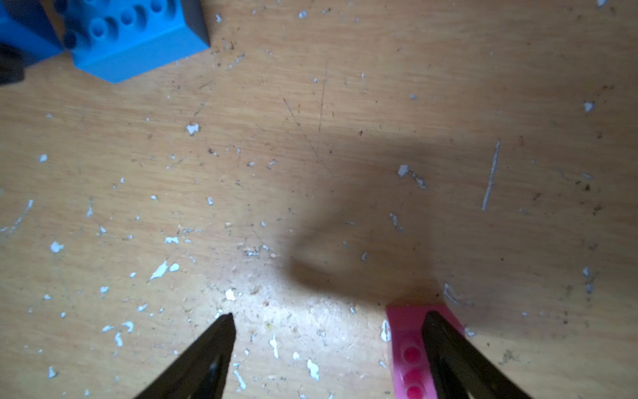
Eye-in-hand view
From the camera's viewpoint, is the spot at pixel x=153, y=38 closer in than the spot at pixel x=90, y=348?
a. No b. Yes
b
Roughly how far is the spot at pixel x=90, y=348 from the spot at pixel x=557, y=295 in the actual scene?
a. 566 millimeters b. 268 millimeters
b
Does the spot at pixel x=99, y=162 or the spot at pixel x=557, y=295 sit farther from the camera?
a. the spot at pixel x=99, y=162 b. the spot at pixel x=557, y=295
a
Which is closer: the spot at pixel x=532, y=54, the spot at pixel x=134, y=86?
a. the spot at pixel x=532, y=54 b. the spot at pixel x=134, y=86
a
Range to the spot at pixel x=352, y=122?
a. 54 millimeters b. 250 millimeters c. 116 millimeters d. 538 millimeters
c
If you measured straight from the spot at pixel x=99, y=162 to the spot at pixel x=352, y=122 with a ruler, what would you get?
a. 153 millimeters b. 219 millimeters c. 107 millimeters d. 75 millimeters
a
